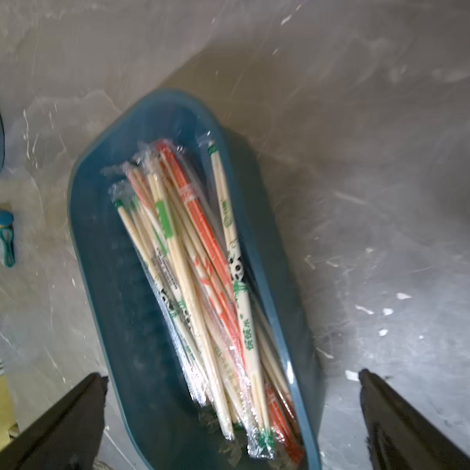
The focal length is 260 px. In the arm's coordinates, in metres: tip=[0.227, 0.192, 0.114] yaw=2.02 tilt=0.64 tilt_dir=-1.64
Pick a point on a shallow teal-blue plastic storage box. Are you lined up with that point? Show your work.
Shallow teal-blue plastic storage box: at (172, 441)
Going straight down, the gripper lands at: (272, 331)
Offset right in the picture ≈ -0.089 m
Offset up in the picture ≈ -0.126 m
Picture right, in the arm's axes = (cos(yaw), sin(yaw)) = (cos(2.02), sin(2.02)) = (-0.434, 0.901)
Picture up, in the arm's axes = (-sin(yaw), cos(yaw)) = (-0.901, -0.434)
Move = offset right × picture right + offset up × picture up = -0.089 × (-0.434, 0.901) + (-0.126) × (-0.901, -0.434) = (0.152, -0.026) m
Target = tip + move = (0.227, 0.192) + (0.152, -0.026) = (0.379, 0.166) m
Length of the move = √(0.152² + (-0.026)²) = 0.154 m
Lined up (within 0.02 m)? 0.154 ≥ 0.02, so no
